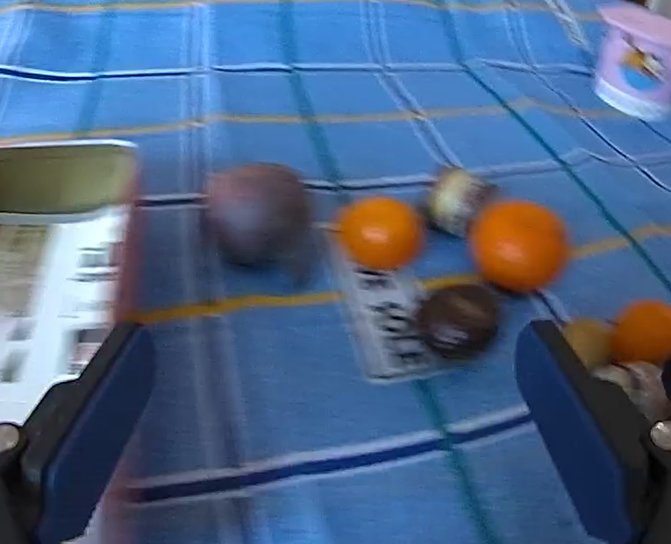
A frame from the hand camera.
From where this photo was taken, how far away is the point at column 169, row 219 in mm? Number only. 263
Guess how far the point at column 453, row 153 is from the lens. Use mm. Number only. 337
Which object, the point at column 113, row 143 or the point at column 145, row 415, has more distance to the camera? point at column 113, row 143
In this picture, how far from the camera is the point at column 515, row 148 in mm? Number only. 343
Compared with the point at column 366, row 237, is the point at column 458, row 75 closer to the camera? no
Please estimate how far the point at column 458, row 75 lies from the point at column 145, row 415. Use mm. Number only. 370
